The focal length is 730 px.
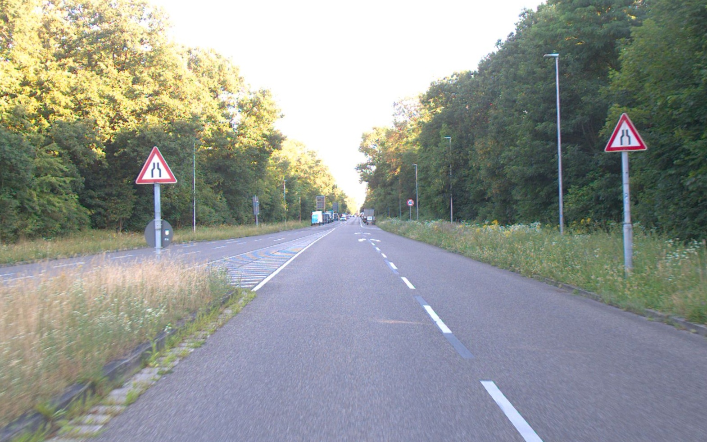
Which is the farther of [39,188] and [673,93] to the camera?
[39,188]

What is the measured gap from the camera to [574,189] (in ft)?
111

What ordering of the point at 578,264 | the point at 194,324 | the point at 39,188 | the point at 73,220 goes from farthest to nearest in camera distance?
the point at 73,220, the point at 39,188, the point at 578,264, the point at 194,324

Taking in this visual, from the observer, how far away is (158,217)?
7208cm

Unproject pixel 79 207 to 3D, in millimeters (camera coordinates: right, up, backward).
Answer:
(-20153, 943, -54018)

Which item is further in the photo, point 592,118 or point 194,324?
point 592,118

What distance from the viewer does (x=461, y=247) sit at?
103ft

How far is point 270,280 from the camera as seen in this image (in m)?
17.6

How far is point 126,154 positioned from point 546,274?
152 feet

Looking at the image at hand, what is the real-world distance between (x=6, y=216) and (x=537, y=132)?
30712 millimetres

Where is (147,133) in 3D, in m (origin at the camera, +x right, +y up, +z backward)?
(-14.96, 6.03, -52.94)

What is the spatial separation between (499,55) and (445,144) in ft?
58.9

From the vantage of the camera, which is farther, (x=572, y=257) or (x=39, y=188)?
(x=39, y=188)

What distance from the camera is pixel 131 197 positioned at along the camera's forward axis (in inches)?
2316

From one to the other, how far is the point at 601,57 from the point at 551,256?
73.2 ft

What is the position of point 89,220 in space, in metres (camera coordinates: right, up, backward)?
(-20.11, 0.07, -55.85)

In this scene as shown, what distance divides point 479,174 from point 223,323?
49.7 meters

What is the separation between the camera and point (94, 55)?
54.6 metres

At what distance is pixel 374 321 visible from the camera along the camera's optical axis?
10814 millimetres

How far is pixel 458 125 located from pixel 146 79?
34729 mm

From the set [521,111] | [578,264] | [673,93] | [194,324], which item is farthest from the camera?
[521,111]

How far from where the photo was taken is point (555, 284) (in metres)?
16.9

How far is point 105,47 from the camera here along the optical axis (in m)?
55.7
